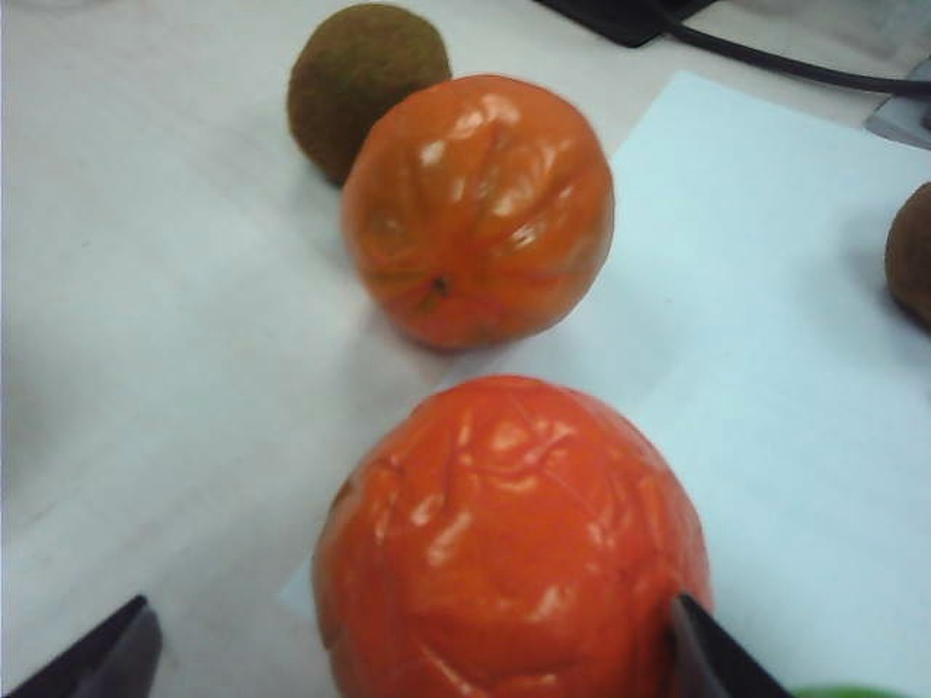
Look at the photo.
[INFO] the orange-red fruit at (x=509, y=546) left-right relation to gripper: Right.
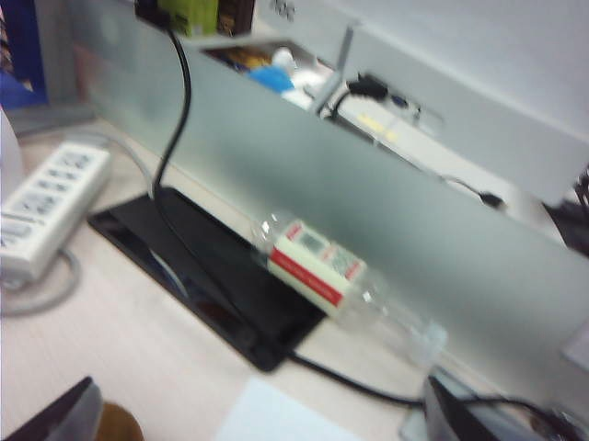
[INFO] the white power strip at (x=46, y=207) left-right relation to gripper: Left.
